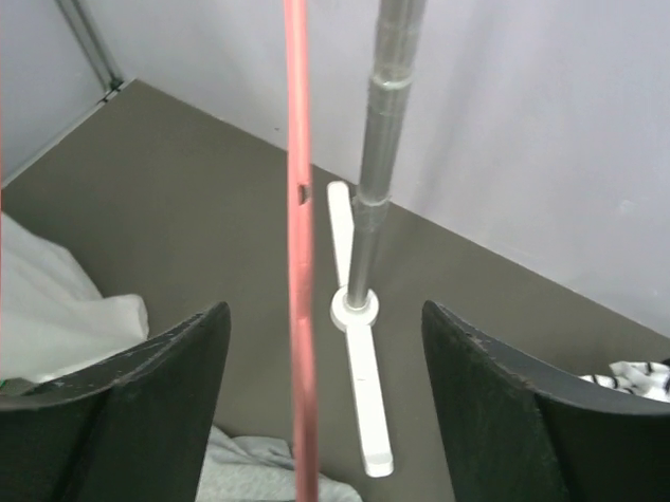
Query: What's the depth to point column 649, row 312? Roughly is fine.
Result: 52 cm.
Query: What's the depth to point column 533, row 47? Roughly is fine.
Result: 35 cm.
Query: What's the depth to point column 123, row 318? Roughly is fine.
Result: 47 cm.
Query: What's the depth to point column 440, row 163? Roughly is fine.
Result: 50 cm.
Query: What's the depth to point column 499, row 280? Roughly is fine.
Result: 56 cm.
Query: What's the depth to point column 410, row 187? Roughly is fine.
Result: 57 cm.
